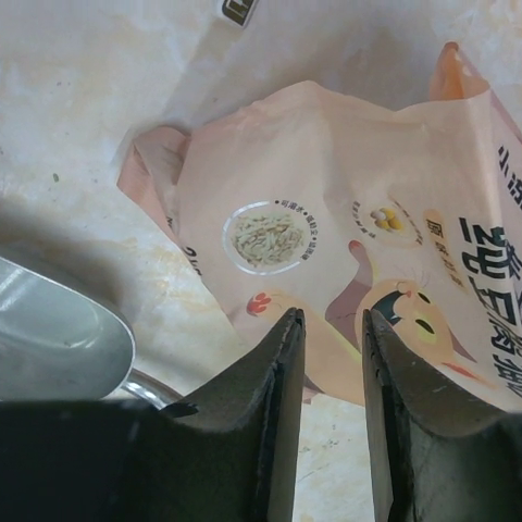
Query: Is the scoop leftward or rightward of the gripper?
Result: Left
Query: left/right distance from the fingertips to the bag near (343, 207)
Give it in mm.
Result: 5 millimeters to the right
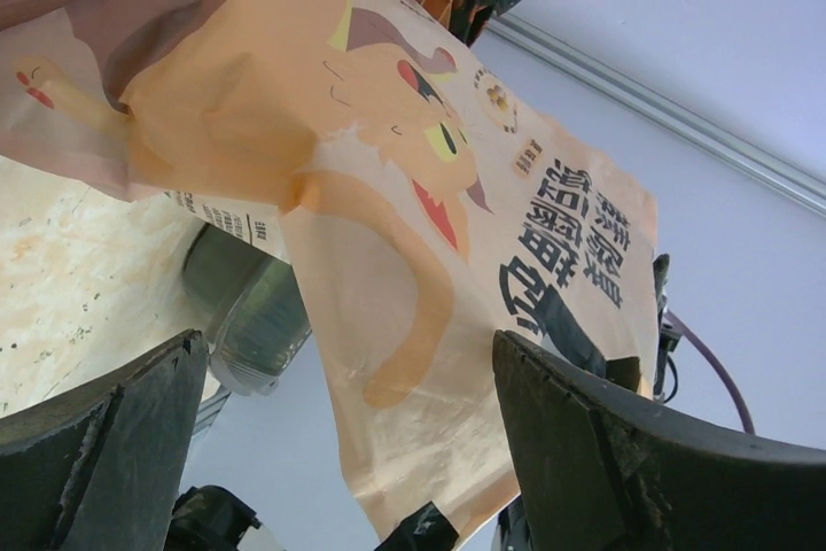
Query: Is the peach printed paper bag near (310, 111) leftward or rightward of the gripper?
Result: Left
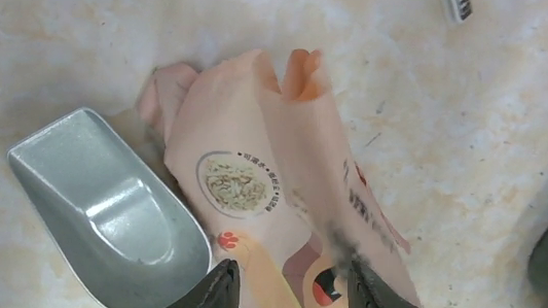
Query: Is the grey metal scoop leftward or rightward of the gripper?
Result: Left
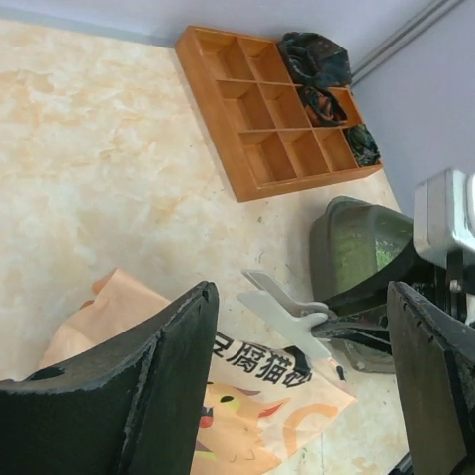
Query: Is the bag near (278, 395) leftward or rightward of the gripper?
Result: Left
